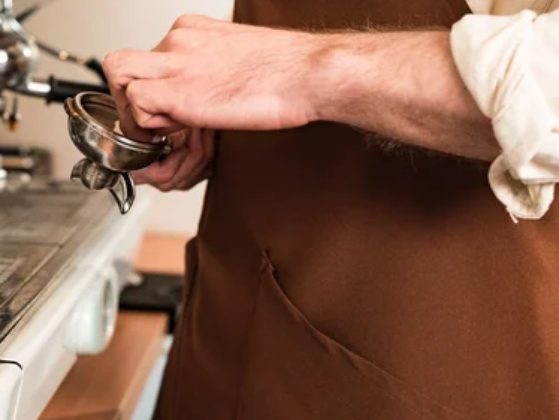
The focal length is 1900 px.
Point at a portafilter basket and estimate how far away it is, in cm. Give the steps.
Position in the image: (108, 147)
Edges: (76, 96), (135, 198)
Apparent size = √((135 - 76)² + (198 - 96)²) = 118 px
True size ≈ 8.9 cm
Distance from the camera = focal length × true size / apparent size = 1900 × 8.9 / 118 = 143.3 cm
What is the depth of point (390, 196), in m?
1.477
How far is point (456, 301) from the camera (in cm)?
145.2
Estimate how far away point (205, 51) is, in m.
1.363
